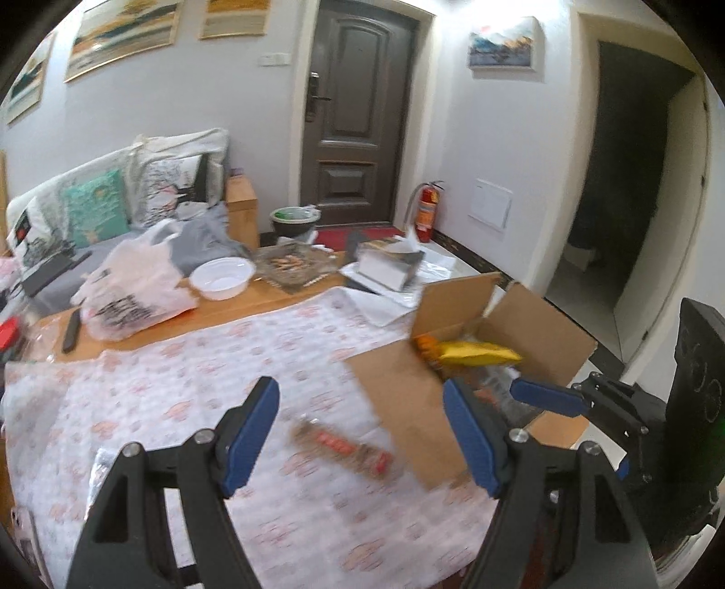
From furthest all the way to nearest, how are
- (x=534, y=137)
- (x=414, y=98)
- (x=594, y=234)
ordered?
(x=594, y=234)
(x=414, y=98)
(x=534, y=137)

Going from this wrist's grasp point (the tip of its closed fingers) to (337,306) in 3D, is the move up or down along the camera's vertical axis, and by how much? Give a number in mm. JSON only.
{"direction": "up", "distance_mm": 33}

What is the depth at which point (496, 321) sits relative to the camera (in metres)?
0.346

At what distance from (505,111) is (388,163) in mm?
1099

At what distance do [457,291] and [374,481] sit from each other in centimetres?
24.0

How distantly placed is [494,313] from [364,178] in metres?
2.072

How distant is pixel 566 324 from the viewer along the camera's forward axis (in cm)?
28.2

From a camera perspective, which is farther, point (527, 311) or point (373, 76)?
point (373, 76)

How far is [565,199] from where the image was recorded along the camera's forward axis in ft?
3.897

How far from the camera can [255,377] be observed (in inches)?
14.92

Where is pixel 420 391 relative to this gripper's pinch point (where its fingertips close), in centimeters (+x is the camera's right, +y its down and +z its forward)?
(5.6, 4.6, 11.9)

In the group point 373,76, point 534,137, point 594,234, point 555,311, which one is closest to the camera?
point 555,311

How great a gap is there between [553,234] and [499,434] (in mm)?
1702

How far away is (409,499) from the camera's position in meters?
0.255

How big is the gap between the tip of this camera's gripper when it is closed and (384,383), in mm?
133

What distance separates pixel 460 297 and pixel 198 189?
1.479 meters

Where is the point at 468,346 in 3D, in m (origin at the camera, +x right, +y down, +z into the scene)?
(0.107, 0.040, 0.261)

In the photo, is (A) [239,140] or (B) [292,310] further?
(A) [239,140]

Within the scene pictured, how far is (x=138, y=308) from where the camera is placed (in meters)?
0.356

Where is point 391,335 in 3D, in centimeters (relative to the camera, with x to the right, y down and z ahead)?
(5.3, 5.3, 48.8)

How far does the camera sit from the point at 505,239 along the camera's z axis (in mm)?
1612

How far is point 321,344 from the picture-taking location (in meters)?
0.453

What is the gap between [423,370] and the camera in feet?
0.886

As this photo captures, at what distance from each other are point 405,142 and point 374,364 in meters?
2.287

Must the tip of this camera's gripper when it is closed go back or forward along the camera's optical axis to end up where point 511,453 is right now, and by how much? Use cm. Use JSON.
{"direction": "back", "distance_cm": 6.2}

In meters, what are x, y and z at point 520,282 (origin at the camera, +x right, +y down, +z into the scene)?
(1.022, -0.155, 1.568)

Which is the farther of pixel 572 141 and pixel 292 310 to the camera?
pixel 572 141
